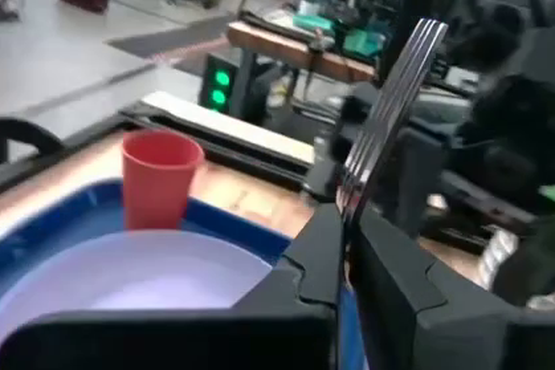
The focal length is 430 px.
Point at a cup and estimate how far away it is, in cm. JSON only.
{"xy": [162, 154], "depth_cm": 46.7}
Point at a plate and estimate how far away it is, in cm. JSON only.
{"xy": [133, 269], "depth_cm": 39.4}
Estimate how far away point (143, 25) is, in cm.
401.1
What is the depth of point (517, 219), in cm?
22.6
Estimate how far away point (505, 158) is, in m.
0.225
